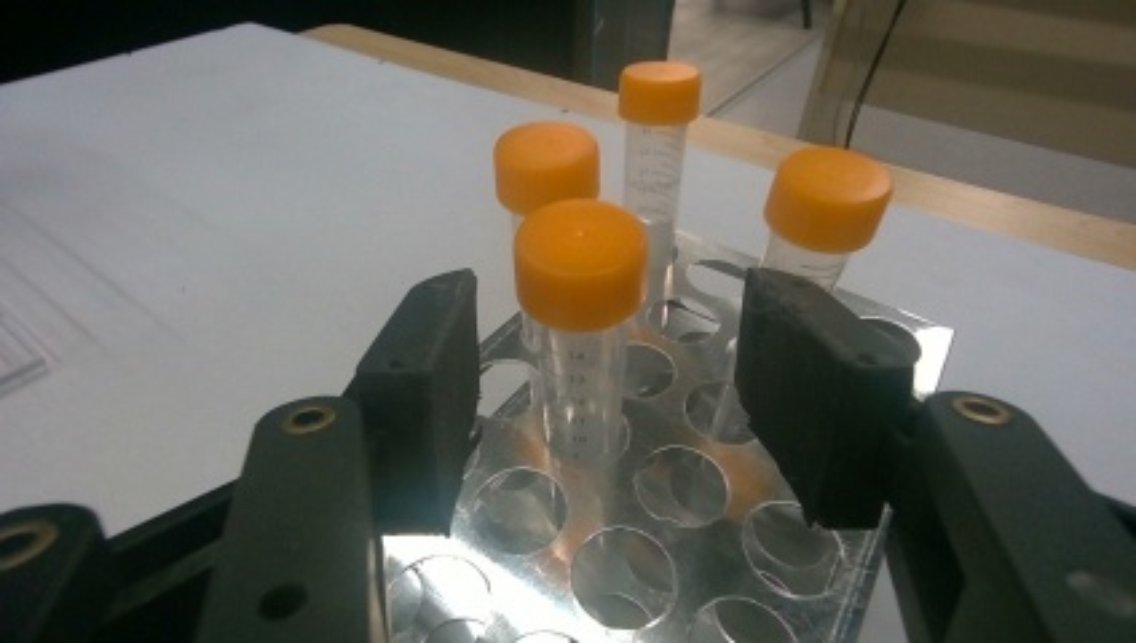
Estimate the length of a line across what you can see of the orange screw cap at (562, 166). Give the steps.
True size ≈ 2.0 cm
Edges: (497, 172), (599, 163)
Apparent size = sqrt((599 - 497)^2 + (172 - 163)^2) = 102 px
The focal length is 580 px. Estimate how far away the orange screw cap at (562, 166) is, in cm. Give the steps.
Depth = focal length * true size / apparent size = 580 * 2.0 / 102 = 11.4 cm
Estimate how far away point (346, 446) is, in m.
0.07
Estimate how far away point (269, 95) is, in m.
0.46
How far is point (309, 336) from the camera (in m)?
0.26
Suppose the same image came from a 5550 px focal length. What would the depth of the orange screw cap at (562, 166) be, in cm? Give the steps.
Depth = focal length * true size / apparent size = 5550 * 2.0 / 102 = 108.8 cm
